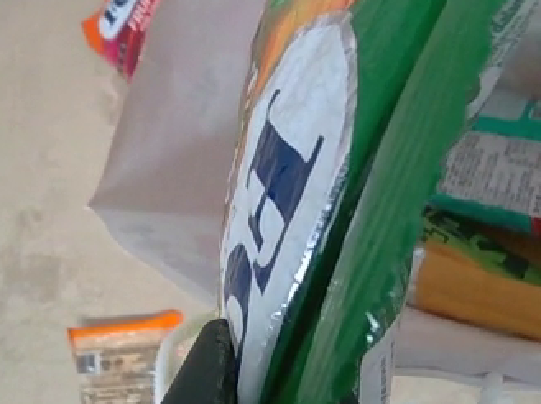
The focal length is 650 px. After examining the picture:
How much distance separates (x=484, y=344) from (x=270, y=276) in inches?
7.49

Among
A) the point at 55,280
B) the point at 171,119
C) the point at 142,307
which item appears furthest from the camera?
the point at 55,280

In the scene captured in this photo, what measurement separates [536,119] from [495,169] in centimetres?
4.7

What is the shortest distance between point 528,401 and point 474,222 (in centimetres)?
14.2

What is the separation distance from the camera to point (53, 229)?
1.881 ft

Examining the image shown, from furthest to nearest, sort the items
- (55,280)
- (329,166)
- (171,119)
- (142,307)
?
(55,280)
(142,307)
(171,119)
(329,166)

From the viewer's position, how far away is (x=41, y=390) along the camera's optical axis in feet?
1.85

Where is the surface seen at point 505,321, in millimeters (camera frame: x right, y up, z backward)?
(99, -50, -282)

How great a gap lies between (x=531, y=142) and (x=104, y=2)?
14.91 inches

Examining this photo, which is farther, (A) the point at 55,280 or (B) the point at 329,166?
(A) the point at 55,280

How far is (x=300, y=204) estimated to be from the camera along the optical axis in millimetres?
78

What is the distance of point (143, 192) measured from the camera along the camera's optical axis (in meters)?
0.23

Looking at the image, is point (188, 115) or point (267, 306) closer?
point (267, 306)

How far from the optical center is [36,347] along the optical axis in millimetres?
571

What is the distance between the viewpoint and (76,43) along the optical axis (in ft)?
1.90

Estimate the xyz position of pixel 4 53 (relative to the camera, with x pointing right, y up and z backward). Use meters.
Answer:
(-0.263, 0.147, -0.620)

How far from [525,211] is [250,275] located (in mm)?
256

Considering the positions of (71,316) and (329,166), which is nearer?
(329,166)

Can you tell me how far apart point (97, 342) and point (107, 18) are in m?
0.27

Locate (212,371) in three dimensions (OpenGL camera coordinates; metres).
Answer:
(-0.007, -0.020, -0.079)

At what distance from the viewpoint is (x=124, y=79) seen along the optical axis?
0.55 meters

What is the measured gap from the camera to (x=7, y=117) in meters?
0.61

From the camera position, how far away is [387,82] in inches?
2.69
